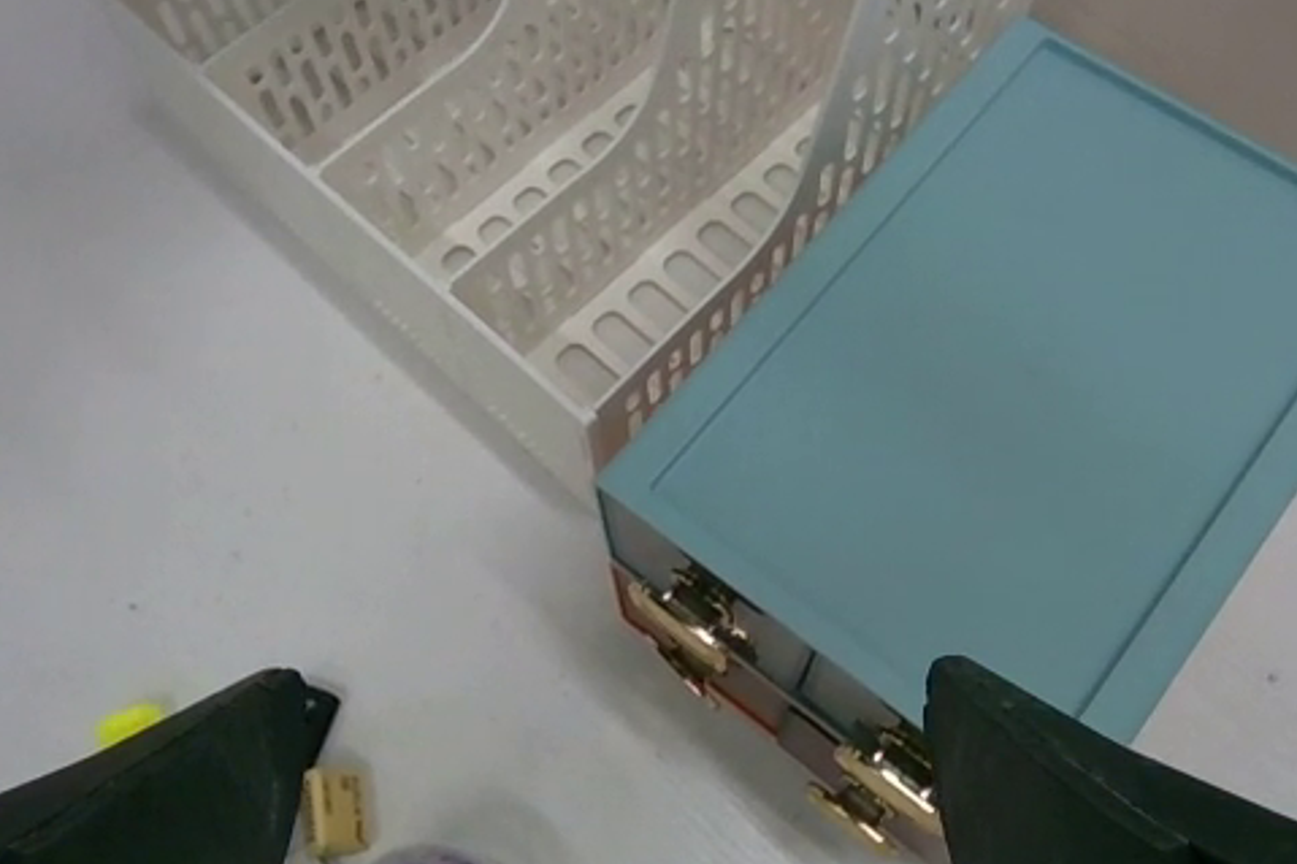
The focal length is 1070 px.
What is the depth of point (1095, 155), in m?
0.348
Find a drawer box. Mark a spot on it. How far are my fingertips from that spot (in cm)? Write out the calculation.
Where the fingertips would meet: pixel (614, 687), depth ≈ 14.9 cm
Drawer box: pixel (1011, 426), depth ≈ 31.8 cm
Ahead = object depth - fingertip depth = 31.8 - 14.9 = 16.9 cm
Right of the fingertips ≈ 11.2 cm
Down from the fingertips ≈ -5.6 cm
Distance = √(ahead² + right² + down²) = √(16.9² + 11.2² + (-5.6)²) = 21.0 cm
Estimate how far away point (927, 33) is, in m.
0.375
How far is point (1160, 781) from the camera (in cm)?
9.8
